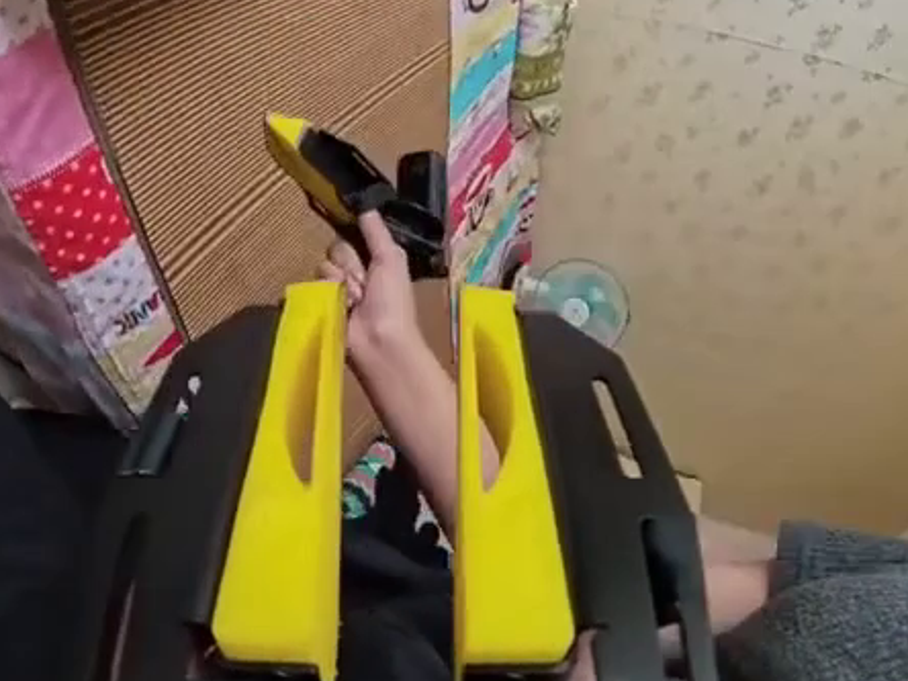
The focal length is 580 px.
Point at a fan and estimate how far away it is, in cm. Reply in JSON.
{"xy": [587, 299], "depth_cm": 224.5}
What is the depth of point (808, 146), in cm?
171.0
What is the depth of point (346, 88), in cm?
100.6
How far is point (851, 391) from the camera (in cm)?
218.2
